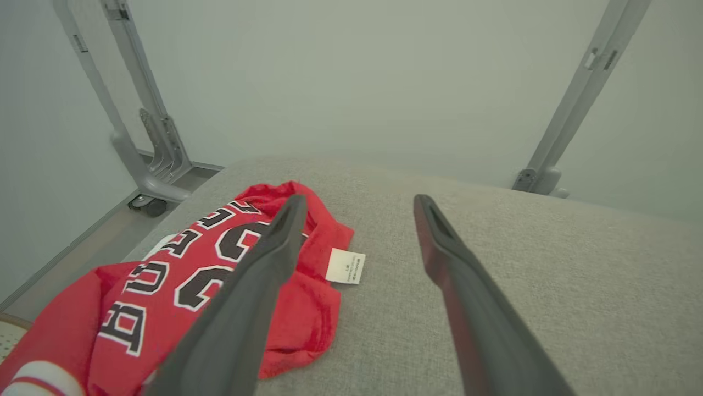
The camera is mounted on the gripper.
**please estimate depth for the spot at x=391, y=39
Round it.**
It's 52 cm away.

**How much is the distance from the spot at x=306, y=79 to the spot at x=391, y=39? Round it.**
Around 21 cm, point to point.

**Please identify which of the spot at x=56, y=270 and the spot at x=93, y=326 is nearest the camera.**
It's the spot at x=93, y=326.

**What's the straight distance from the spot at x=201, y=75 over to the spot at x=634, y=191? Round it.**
108 cm

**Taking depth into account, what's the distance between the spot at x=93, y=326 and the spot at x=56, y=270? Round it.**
Approximately 64 cm.

